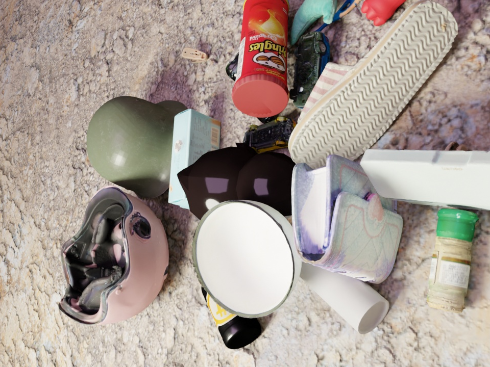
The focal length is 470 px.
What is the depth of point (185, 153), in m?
0.828
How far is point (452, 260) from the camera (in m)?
0.496
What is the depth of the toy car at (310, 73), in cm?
72.3
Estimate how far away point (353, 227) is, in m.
0.515
